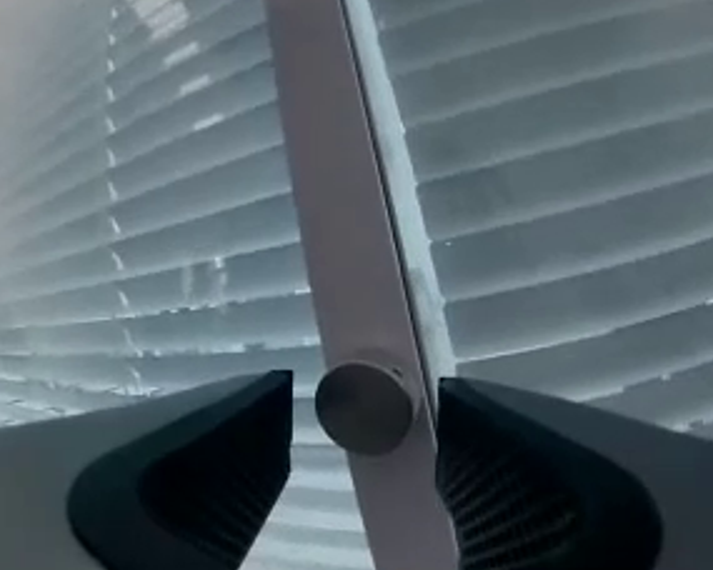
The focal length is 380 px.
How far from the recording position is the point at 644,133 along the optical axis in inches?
4.37

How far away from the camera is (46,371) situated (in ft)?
0.872

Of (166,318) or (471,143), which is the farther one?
(166,318)

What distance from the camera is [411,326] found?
0.113 meters

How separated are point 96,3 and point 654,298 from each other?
398mm

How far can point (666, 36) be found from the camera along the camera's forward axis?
10.0 centimetres

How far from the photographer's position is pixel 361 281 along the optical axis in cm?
12.5

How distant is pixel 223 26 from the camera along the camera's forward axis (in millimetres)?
171

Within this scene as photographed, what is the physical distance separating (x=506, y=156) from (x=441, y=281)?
0.175 feet

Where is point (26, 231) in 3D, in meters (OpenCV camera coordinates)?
(-0.276, -0.031, 0.261)

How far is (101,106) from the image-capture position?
21.3 cm

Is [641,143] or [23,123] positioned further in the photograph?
[23,123]

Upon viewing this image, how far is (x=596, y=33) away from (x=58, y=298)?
0.362 meters

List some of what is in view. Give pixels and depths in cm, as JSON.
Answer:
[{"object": "knob", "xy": [364, 408], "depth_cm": 10.8}]

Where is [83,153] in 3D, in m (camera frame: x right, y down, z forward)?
(-0.193, -0.083, 0.223)

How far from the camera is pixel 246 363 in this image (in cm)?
18.8

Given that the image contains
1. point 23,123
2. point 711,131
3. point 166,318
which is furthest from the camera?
point 23,123

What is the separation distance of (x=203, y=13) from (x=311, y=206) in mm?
151
